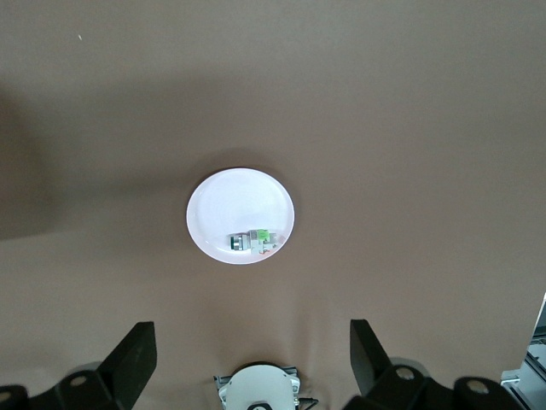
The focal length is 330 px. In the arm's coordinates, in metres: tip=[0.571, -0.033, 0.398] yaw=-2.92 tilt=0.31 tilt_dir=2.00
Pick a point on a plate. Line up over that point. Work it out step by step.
Plate: at (240, 200)
Where the gripper would land: (247, 141)
Gap right in the picture ≈ -0.018 m
Gap up in the picture ≈ -0.101 m
Picture right, in the arm's axes = (cos(yaw), sin(yaw)) = (cos(-2.92), sin(-2.92)) = (-0.976, -0.220)
Picture up, in the arm's axes = (-sin(yaw), cos(yaw)) = (0.220, -0.976)
Move = gap right × picture right + gap up × picture up = -0.018 × (-0.976, -0.220) + (-0.101) × (0.220, -0.976) = (-0.005, 0.103) m
Goal = tip + move = (0.571, -0.033) + (-0.005, 0.103) = (0.566, 0.070) m
Distance to move = √((-0.005)² + 0.103²) = 0.103 m
Lined up to begin with (within 0.02 m)? 0.103 ≥ 0.02, so no
